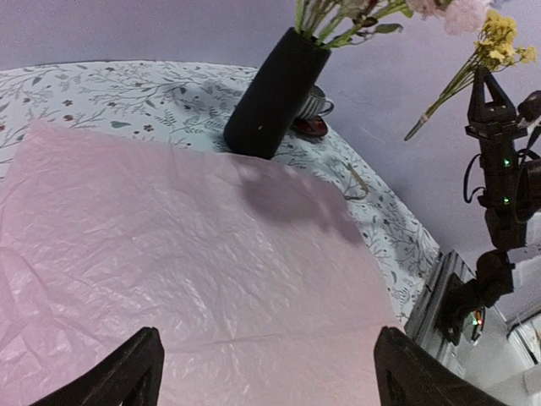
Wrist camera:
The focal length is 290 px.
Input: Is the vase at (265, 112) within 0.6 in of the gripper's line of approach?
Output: No
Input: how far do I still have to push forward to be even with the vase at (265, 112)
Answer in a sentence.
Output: The remaining forward travel before the fingers are even with the vase at (265, 112) is 14.3 in.
